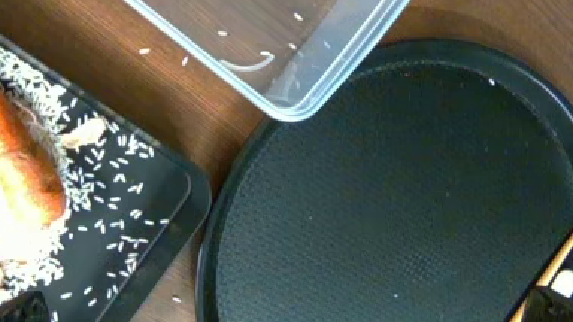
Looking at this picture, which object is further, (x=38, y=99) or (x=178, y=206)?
(x=178, y=206)

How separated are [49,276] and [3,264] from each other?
0.028 m

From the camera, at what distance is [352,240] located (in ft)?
1.224

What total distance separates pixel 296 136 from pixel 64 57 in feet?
0.531

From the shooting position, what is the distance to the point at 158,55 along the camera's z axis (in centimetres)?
32.1

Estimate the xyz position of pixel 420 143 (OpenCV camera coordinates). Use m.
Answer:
(0.105, -0.014, 0.379)

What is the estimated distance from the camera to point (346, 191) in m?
0.367

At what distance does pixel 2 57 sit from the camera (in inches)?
11.43

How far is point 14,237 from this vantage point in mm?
304

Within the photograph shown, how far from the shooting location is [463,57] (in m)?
0.369

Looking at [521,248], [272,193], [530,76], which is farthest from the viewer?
[521,248]

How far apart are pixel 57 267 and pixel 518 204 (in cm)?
36.1

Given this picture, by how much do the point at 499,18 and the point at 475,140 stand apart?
0.337 ft

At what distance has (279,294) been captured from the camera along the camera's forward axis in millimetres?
362

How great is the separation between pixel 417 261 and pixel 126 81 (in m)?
0.260

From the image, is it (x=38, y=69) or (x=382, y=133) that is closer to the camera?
(x=38, y=69)

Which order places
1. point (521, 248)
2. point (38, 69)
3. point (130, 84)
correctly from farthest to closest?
point (521, 248) → point (130, 84) → point (38, 69)

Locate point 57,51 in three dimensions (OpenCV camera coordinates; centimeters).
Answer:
(-14.5, -7.0, 30.4)

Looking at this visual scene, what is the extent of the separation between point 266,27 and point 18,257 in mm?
221

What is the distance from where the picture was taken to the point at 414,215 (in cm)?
38.5

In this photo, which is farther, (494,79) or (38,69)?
(494,79)

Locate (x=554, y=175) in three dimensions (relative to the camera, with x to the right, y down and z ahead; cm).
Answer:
(23.3, 1.2, 41.7)

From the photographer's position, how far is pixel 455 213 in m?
0.395
